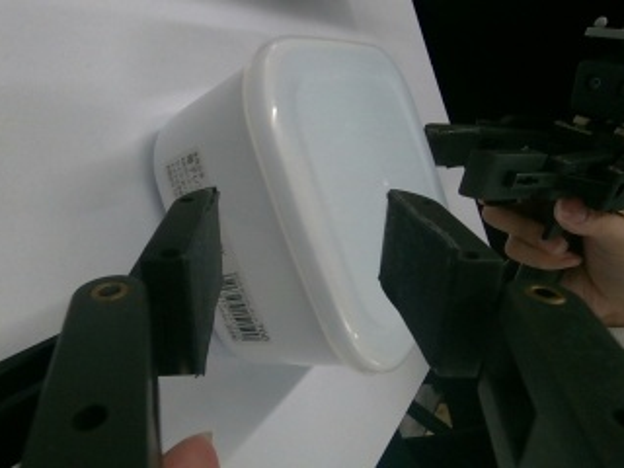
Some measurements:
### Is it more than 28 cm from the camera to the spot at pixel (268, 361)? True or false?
False

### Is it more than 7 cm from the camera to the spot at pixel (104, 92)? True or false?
True

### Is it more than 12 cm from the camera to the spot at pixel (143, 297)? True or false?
False

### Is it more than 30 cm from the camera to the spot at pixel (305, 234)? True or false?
False

